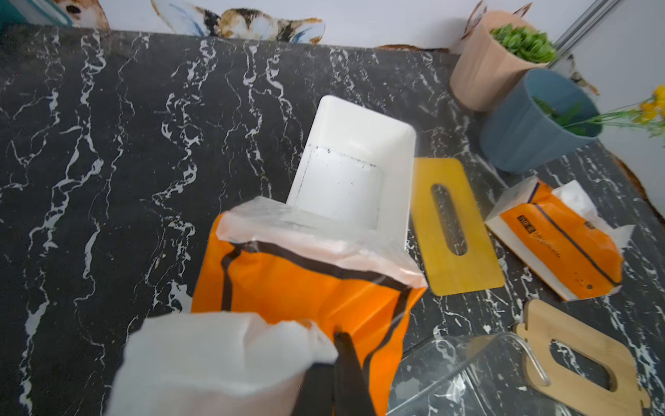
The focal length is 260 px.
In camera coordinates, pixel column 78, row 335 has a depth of 254 mm.
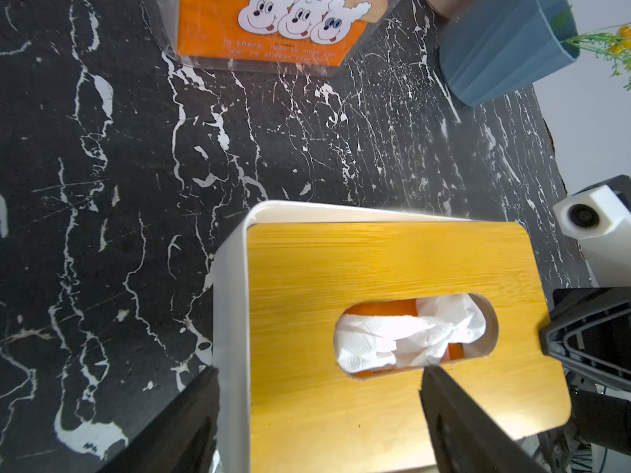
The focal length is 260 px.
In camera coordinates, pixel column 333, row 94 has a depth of 263 mm.
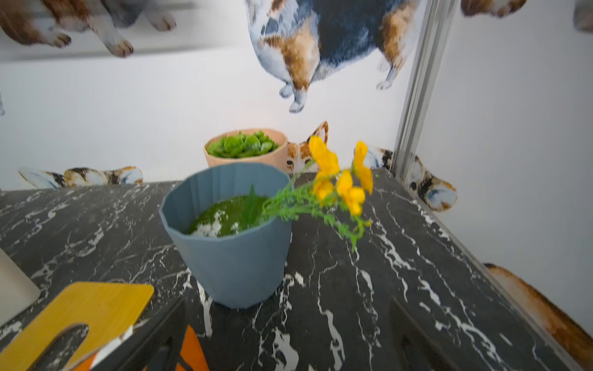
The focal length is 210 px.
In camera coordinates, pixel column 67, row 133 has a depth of 480 mm.
